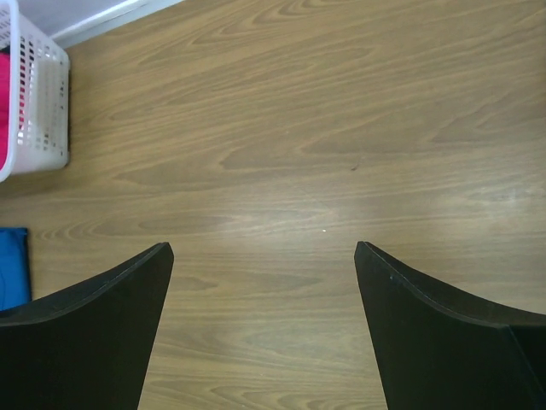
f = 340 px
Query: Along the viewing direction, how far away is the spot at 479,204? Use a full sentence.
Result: Seen from the camera, the spot at 479,204 lies at a depth of 12.0 in.
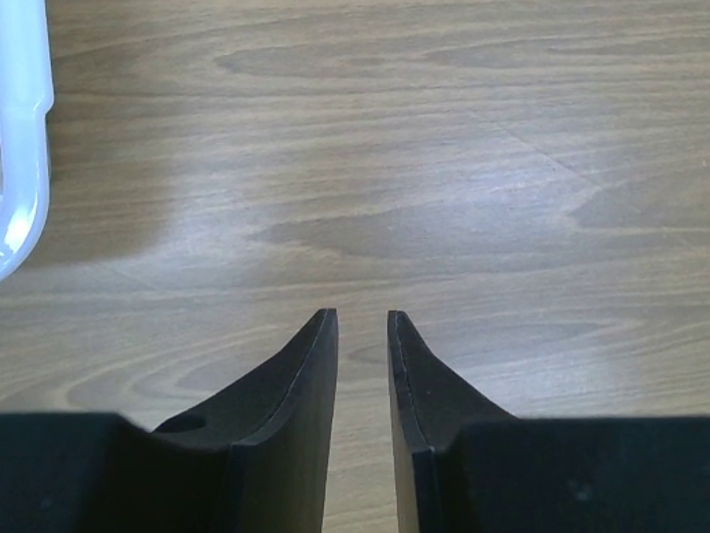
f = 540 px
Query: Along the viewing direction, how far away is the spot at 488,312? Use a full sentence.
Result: Seen from the camera, the spot at 488,312 lies at a depth of 12.5 in.
